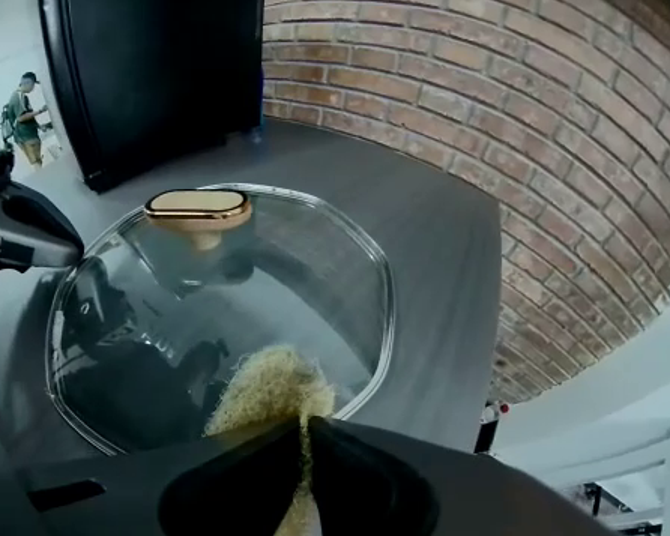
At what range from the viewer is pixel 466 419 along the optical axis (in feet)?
0.415

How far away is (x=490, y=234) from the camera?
13.11 inches

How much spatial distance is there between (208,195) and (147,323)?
10.3 centimetres

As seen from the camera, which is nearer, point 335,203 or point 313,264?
point 313,264

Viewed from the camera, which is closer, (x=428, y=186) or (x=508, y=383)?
(x=428, y=186)

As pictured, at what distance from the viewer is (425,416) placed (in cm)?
12.5

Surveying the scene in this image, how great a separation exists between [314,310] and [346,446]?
0.354 feet

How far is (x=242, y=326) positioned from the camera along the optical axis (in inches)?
5.77

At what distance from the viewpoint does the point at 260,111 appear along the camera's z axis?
1.481ft

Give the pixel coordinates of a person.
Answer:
(24, 105)

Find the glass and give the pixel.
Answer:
(296,278)

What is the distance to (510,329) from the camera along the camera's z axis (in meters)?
0.609

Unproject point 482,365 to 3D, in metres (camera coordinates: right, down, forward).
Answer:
(0.125, 0.077, 0.162)

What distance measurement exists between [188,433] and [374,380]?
0.120 m

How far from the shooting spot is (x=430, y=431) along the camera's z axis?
117 mm

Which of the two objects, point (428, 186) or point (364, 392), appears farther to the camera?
point (428, 186)

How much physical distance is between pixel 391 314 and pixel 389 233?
0.119m

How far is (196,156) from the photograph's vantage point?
0.371m

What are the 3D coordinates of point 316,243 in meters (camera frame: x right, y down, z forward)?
(-0.019, -0.024, 0.226)
